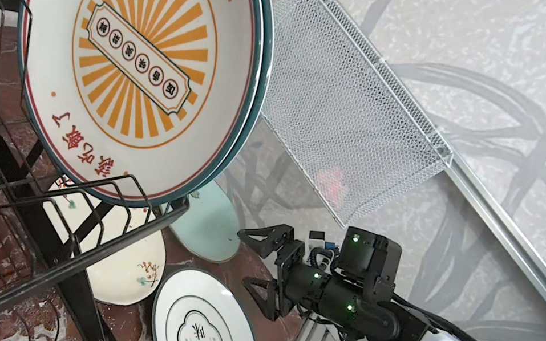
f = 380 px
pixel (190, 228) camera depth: 656 mm
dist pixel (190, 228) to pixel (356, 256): 274 mm
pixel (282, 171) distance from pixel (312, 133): 96 mm
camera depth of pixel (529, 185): 694 mm
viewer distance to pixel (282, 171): 817 mm
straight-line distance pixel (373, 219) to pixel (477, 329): 240 mm
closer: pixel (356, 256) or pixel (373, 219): pixel (356, 256)
